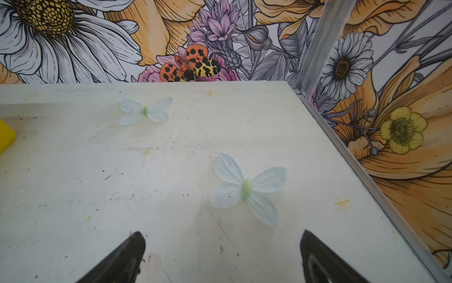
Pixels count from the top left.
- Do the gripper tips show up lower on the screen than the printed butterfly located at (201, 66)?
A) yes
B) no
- A
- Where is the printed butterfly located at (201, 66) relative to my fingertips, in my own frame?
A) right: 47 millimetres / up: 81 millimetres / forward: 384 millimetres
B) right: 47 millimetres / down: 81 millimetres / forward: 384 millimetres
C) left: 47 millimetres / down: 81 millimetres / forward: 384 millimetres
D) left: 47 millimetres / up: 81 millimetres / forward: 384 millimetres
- D
